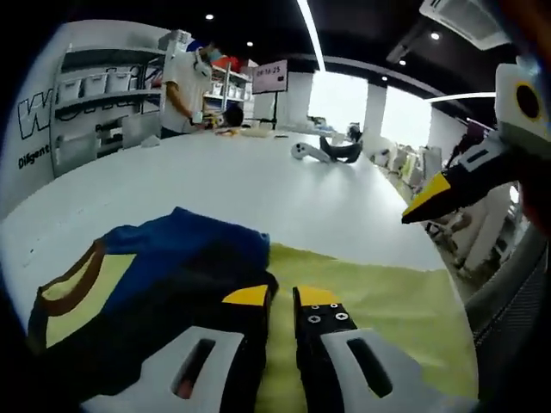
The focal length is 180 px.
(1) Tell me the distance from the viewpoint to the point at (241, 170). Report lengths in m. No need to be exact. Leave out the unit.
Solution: 0.4
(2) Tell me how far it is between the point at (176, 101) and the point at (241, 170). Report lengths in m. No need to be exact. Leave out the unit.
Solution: 1.1
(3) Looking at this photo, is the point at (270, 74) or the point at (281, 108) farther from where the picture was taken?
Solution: point at (281, 108)
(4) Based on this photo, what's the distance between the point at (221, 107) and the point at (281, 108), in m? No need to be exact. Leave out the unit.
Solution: 2.1
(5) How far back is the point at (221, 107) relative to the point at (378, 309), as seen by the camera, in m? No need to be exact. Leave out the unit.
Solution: 2.8
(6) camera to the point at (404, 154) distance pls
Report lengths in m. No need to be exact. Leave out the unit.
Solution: 4.0
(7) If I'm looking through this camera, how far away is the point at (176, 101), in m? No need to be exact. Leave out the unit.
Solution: 1.0
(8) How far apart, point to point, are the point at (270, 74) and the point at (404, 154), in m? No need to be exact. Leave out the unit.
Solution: 4.2
